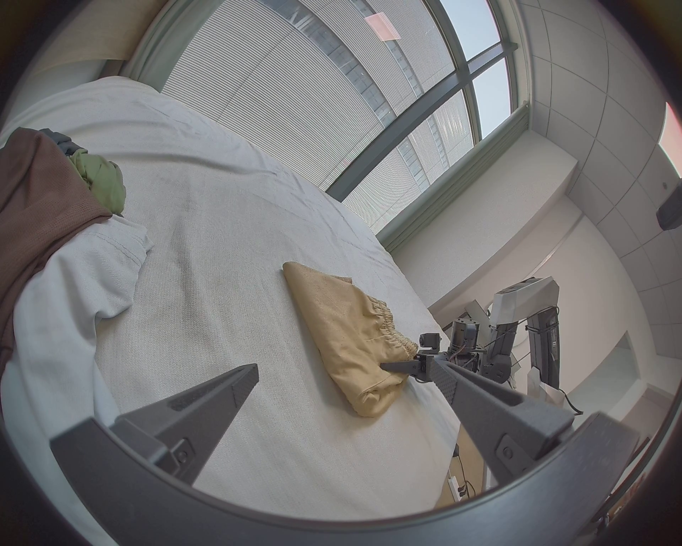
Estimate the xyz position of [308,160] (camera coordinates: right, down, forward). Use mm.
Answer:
(-227, -797, 1167)

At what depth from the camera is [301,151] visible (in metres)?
1.092

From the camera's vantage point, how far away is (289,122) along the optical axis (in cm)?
90.7

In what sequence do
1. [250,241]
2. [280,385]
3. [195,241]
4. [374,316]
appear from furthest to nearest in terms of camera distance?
1. [374,316]
2. [250,241]
3. [195,241]
4. [280,385]

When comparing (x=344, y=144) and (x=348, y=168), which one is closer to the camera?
(x=344, y=144)

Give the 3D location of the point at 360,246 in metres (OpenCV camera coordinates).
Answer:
(0.094, -0.129, 0.866)

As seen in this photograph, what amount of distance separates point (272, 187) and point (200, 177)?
0.904ft

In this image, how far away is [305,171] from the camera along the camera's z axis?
122.1cm

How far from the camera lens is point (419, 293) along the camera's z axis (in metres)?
1.979

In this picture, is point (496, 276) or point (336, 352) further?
point (496, 276)

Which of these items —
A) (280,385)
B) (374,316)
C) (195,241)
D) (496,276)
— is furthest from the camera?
(496,276)

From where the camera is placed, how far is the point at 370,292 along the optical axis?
0.552m

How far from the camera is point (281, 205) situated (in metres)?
0.512

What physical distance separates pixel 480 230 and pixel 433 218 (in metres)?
0.546

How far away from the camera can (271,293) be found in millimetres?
271

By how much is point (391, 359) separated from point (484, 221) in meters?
2.114

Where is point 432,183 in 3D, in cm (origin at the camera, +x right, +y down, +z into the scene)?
(96.8, -95.5, 170.8)

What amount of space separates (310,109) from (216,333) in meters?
1.305

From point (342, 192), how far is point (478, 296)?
2179 millimetres

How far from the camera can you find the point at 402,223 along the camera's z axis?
1845 millimetres

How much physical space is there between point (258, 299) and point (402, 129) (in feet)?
5.060

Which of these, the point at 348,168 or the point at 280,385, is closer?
the point at 280,385

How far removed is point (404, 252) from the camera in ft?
6.959
